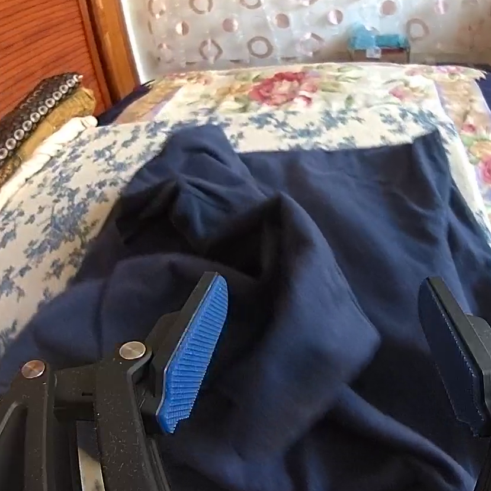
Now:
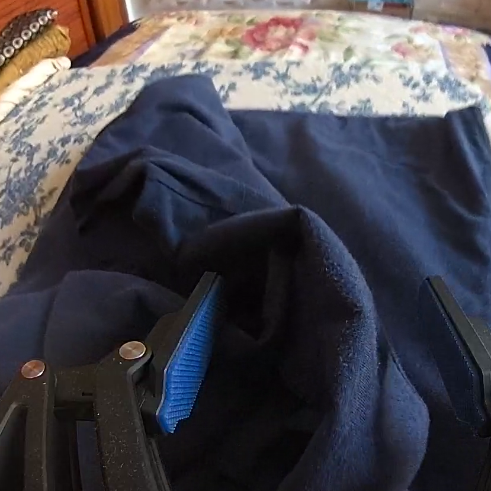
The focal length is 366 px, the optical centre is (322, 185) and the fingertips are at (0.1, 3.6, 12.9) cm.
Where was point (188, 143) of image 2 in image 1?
[208, 173]
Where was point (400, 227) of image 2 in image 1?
[365, 222]
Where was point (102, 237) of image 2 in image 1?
[144, 245]
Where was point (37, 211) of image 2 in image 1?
[82, 238]
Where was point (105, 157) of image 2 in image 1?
[145, 185]
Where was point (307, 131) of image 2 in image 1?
[299, 164]
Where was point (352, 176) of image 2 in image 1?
[332, 192]
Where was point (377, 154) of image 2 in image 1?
[354, 175]
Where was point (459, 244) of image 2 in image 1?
[413, 231]
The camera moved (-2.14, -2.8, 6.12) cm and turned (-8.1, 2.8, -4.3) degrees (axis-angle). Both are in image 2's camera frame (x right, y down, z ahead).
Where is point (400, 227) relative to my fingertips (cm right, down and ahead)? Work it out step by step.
In image 1: (365, 222)
Lens distortion: small
Without the rotation = (365, 222) rotated by (8.1, -2.8, 4.3) degrees = (346, 173)
Disparity in x = 346 − 400 = -54 px
Pixels from centre = 346 − 322 = 24 px
Depth = (focal length × move right − pixels from centre × move ahead) ÷ disparity = (366 × (-2.14) − 24 × 6.12) ÷ (-54) = (-783.24 − 146.88) ÷ (-54) = -930.12 ÷ (-54) = 17.2 cm
Right of the camera = (x − centre x) × depth ÷ focal length = (400 − 322) × 17.2 ÷ 366 = 3.7 cm
Down from the camera = (y − centre y) × depth ÷ focal length = (227 − 185) × 17.2 ÷ 366 = 2.0 cm
Offset = (right, down, depth) − fingertips = (3.7, 2.0, 17.2) − (0.1, 3.6, 12.9) = (3.6, -1.6, 4.3) cm
Would the fingertips close on that exact spot? no
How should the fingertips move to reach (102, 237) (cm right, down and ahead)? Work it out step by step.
In image 1: (144, 245)
Lens distortion: large, but it has little effect on this depth
Without the rotation = (144, 245) rotated by (8.1, -2.8, 4.3) degrees = (121, 179)
Disparity in y = 179 − 237 = -58 px
Pixels from centre = 179 − 185 = -6 px
Depth = (focal length × move down − pixels from centre × move ahead) ÷ disparity = (366 × (-2.8) − (-6) × 6.12) ÷ (-58) = (-1024.8 − (-36.72)) ÷ (-58) = -988.08 ÷ (-58) = 17.0 cm
Right of the camera ≈ -11.9 cm
Down from the camera ≈ 2.8 cm
Offset = (right, down, depth) − fingertips = (-11.9, 2.8, 17.0) − (0.1, 3.6, 12.9) = (-12.0, -0.8, 4.1) cm
Would the fingertips close on that exact spot? no
